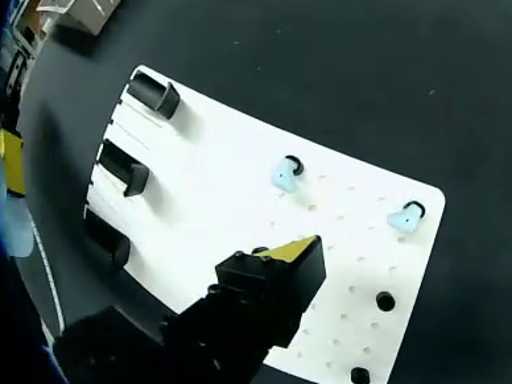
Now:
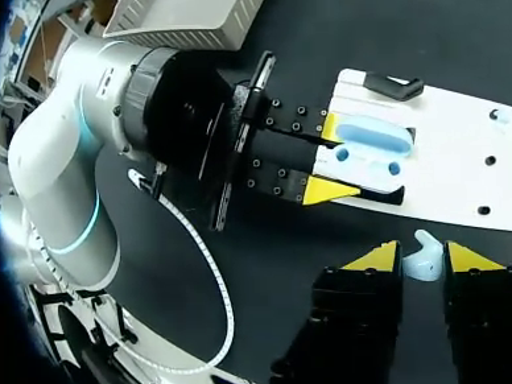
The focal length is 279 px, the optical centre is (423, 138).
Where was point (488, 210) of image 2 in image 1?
hidden
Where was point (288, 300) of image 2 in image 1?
out of view
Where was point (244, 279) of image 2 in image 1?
out of view
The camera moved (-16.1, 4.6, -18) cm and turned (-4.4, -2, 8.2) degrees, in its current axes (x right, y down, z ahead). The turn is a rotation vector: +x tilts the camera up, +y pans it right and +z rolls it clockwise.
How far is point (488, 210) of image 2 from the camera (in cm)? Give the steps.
In image 1: hidden, so can't triangulate
Depth ≈ 30.9 cm
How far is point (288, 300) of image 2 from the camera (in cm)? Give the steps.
In image 1: out of view, so can't triangulate
Depth ≈ 25.8 cm
